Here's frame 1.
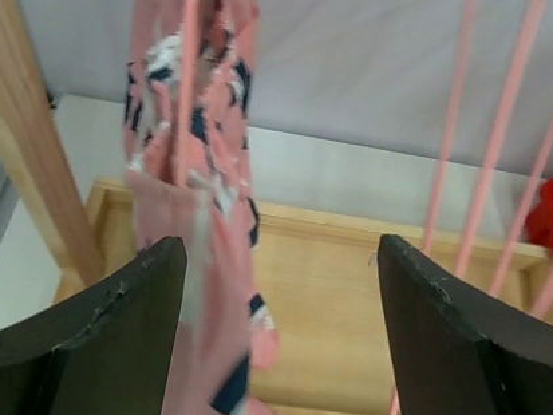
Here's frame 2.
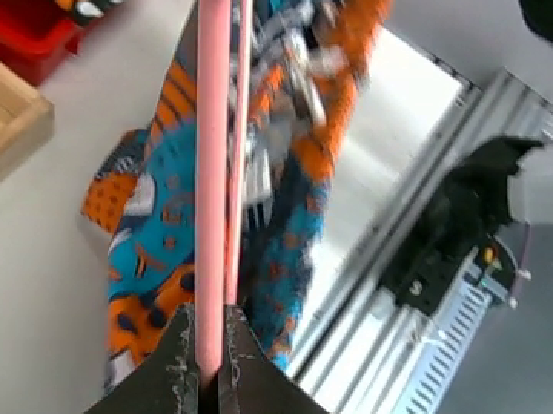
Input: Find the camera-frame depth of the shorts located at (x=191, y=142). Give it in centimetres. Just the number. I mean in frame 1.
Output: 21.6
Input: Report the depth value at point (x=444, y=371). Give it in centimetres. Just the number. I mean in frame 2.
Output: 63.0
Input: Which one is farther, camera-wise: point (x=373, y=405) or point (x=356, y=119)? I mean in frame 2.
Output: point (x=356, y=119)
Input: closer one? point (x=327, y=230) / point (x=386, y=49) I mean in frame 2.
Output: point (x=327, y=230)
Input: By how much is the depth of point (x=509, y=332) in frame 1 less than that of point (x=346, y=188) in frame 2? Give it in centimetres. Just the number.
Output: 62.6
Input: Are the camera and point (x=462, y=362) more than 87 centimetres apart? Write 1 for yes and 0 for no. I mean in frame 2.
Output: 0
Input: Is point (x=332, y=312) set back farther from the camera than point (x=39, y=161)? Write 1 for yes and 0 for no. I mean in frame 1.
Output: 1
